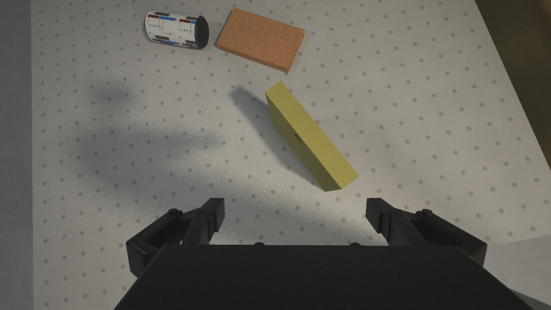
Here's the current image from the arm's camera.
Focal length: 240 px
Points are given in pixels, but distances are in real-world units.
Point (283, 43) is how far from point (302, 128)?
About 27.3 centimeters.
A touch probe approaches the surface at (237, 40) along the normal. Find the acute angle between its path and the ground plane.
About 90°.
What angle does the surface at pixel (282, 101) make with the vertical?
About 90°.
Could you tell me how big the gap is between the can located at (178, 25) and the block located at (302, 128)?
About 23.5 centimeters.
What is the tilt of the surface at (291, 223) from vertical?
About 90°.
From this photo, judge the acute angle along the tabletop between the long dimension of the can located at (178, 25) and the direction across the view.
About 12°.
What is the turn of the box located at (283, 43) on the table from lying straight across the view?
About 23°.
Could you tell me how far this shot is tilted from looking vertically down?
About 11°.
